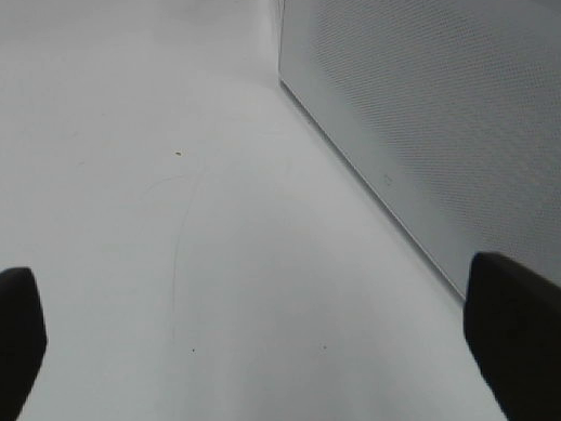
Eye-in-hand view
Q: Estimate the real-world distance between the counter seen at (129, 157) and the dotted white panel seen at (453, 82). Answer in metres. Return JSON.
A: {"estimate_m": 0.289}
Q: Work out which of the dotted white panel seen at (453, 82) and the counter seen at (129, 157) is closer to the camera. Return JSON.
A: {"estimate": "dotted white panel"}
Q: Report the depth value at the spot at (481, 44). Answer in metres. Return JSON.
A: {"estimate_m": 0.306}
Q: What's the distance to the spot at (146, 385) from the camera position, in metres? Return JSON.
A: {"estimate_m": 0.357}
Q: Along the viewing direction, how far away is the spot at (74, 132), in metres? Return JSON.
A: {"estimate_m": 0.501}
